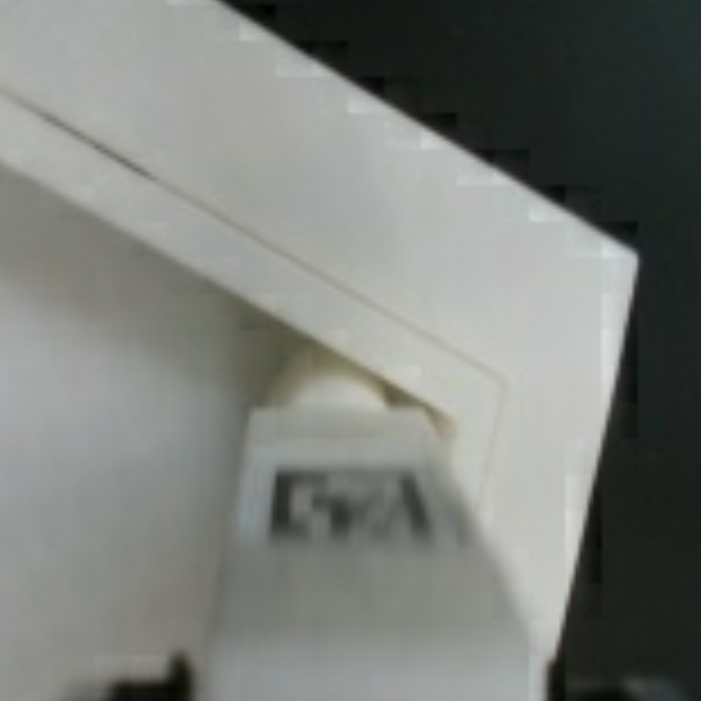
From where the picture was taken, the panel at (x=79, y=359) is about 0.157 meters away.
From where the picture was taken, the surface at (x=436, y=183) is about 0.134 meters away.
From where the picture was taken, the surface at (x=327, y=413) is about 0.136 meters away.
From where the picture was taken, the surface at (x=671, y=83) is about 0.165 meters away.
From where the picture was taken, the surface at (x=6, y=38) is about 0.123 meters away.
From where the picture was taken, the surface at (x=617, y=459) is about 0.172 meters away.
